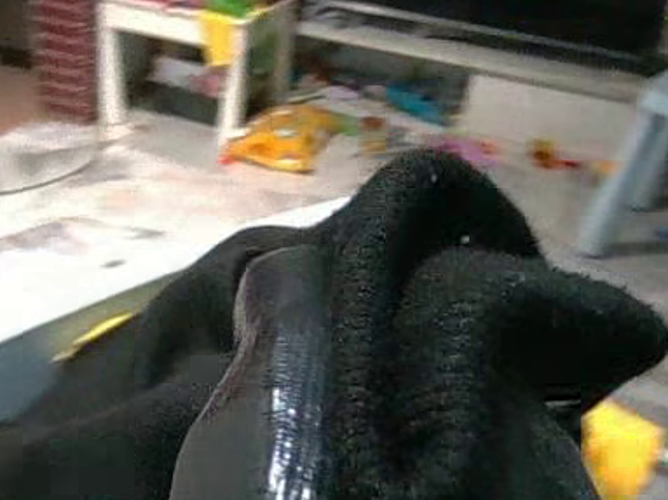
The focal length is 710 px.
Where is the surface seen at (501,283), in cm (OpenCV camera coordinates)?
(1.6, 0.3, 6.8)

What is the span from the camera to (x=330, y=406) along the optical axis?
0.197ft

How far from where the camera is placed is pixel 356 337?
6.3 cm

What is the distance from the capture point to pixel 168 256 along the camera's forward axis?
46.9cm

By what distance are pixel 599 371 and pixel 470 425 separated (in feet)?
0.090

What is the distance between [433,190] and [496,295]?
15 mm

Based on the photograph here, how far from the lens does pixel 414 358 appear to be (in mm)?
63

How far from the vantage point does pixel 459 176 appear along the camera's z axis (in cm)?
8.0

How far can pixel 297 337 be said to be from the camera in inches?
2.57

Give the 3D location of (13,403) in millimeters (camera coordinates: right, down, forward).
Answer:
(-183, 87, 395)

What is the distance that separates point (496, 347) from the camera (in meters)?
0.065

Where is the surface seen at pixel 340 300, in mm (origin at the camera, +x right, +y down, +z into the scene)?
(1, 5, 67)

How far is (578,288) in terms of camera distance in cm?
7.4

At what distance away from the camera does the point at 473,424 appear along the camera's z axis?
0.058 meters
